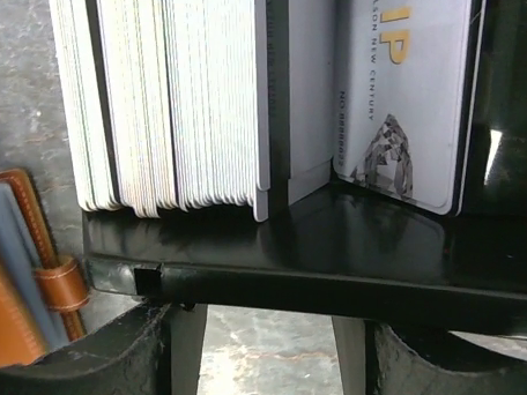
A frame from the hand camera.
the wallet L/R of the fingertips ... left
the wallet ahead of fingertips along the gripper's axis (inches) ... 0.6
